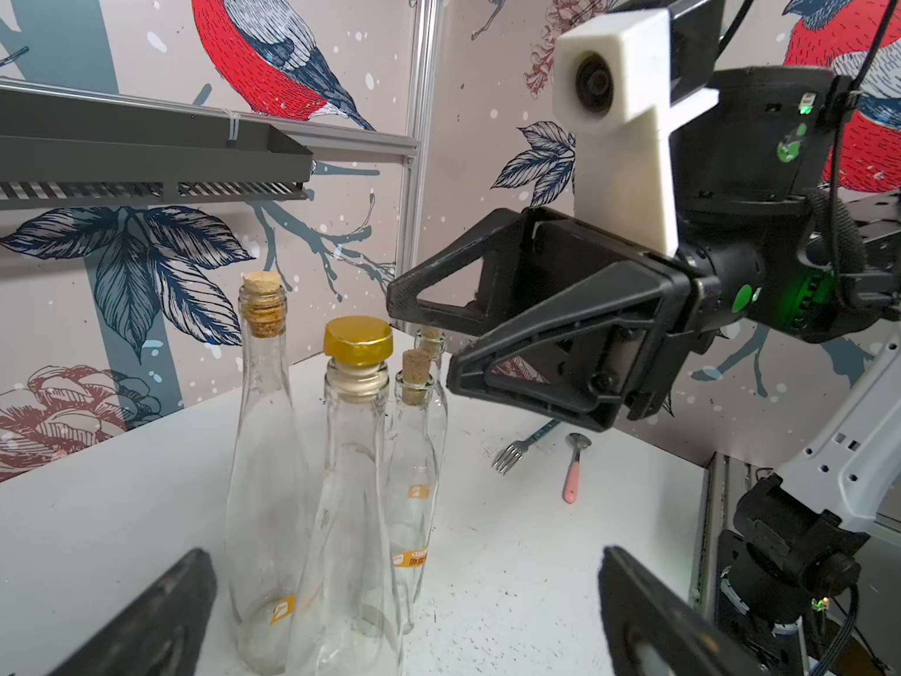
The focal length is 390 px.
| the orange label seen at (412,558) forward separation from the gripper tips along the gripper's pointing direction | 0.159 metres |
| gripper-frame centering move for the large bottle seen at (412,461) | right: 0.007 metres, down: 0.127 metres |
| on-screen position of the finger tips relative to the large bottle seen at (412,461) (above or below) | below |
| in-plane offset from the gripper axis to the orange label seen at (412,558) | right: 0.008 metres, down: 0.219 metres |
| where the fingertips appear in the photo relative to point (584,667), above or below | above |
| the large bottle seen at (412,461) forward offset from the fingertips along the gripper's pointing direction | 0.170 metres |
